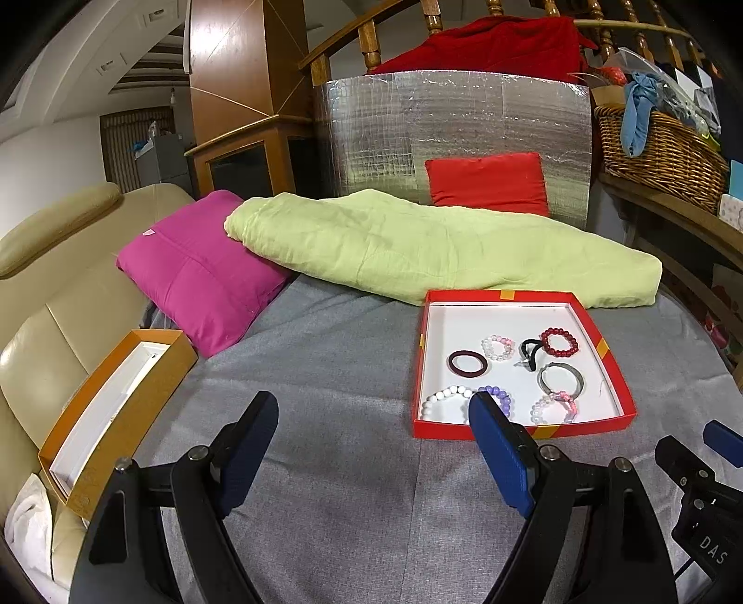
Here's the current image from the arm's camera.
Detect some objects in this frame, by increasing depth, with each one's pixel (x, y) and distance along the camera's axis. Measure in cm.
- beaded bracelet: [562, 397], 26.4 cm
- beaded bracelet: [500, 396], 29.3 cm
- beaded bracelet: [466, 392], 30.3 cm
- black hair tie: [528, 360], 31.9 cm
- beaded bracelet: [487, 344], 37.5 cm
- red shallow box: [452, 320], 43.4 cm
- magenta pillow: [204, 279], 46.0 cm
- red pillow: [513, 182], 77.4 cm
- silver foil panel: [380, 132], 86.2 cm

